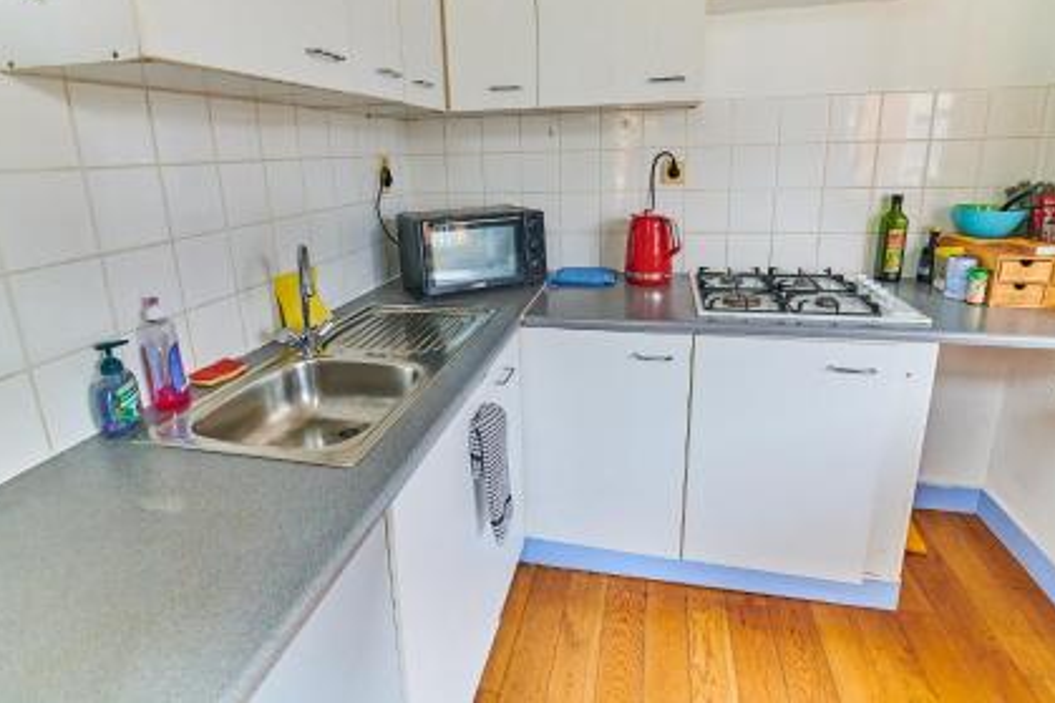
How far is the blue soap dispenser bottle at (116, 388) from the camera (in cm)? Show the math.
Edges: (106, 340), (120, 437)
Real size ≈ 17.2 cm
Size in pixels = √((120 − 106)² + (437 − 340)²) = 98 px
Focal length ≈ 560 px
Depth = focal length × real size / size in pixels = 560 × 17.2 / 98 = 98.3 cm
